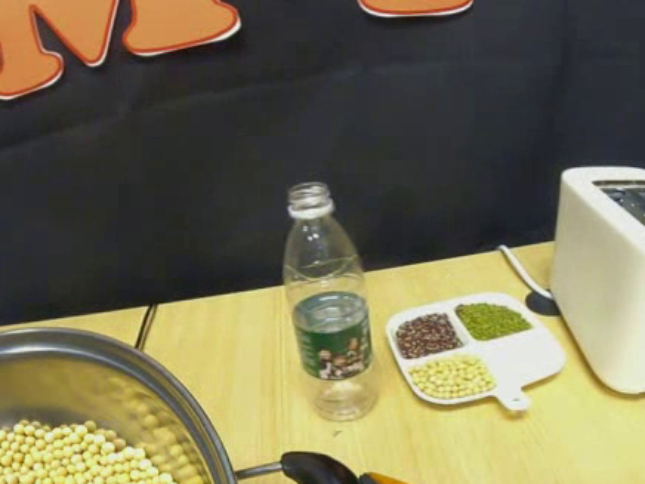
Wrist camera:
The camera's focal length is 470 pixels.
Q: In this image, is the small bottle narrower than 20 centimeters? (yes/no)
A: Yes.
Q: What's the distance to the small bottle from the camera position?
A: 36.0 centimeters.
